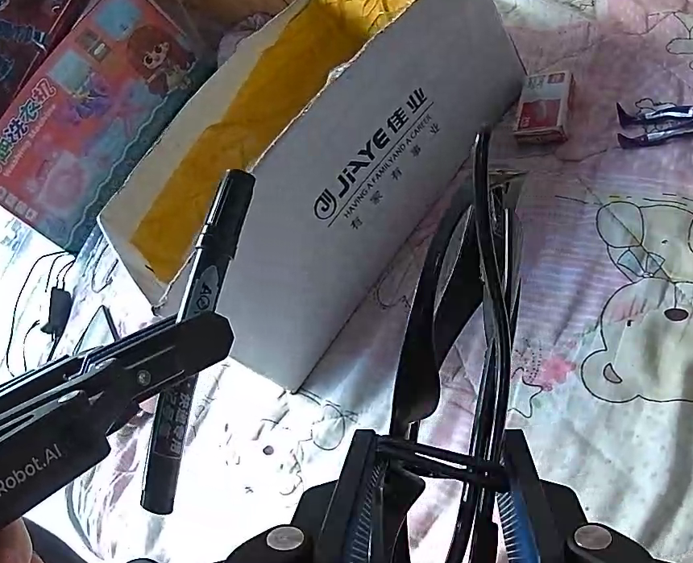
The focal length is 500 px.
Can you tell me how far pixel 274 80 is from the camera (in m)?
0.47

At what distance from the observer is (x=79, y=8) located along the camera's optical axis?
731mm

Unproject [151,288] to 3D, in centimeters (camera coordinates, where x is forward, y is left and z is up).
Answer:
(28.5, 11.9, -0.3)

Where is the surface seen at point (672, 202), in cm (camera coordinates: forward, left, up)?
(23.4, -18.1, 4.8)

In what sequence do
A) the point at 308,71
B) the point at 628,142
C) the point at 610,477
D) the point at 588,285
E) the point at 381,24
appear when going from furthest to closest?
the point at 308,71 > the point at 381,24 > the point at 628,142 > the point at 588,285 > the point at 610,477

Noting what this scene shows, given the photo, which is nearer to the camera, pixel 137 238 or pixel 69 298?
pixel 137 238

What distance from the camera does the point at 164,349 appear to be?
0.16 metres

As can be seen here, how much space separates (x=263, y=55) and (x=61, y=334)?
0.51 meters

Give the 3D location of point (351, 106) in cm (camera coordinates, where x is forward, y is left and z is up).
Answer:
(27.3, 0.0, 10.0)

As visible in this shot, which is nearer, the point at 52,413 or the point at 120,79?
the point at 52,413

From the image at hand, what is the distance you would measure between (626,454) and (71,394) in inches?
8.53

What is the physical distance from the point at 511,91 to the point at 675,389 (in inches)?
10.19

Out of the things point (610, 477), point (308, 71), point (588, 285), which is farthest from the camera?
point (308, 71)

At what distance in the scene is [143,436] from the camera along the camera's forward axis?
1.332 ft

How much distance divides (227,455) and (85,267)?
1.815 feet

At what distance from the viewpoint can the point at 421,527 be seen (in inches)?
8.83

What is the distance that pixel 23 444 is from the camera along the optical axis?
0.329 feet

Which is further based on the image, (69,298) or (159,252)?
(69,298)

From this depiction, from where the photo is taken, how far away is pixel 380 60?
0.27 meters

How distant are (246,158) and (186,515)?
0.33 meters

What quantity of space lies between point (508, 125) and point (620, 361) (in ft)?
0.68

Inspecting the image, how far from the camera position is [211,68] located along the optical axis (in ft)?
3.13

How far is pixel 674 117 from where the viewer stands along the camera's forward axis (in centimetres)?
25.7
